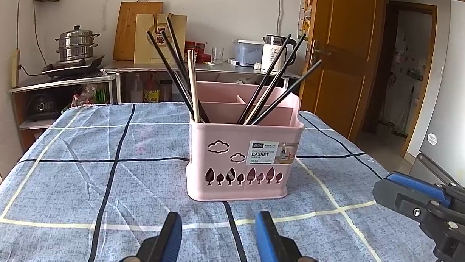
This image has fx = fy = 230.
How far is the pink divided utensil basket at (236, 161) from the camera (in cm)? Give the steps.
True size ≈ 14.1 cm
Edges: (190, 140), (297, 148)
Size in the image = sqrt((297 - 190)^2 + (148 - 140)^2) = 107 px
Distance from the camera = focal length * true size / size in the image = 230 * 14.1 / 107 = 30.3 cm
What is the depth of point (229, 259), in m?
0.23
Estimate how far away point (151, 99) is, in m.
1.54
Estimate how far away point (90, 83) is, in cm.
116.1
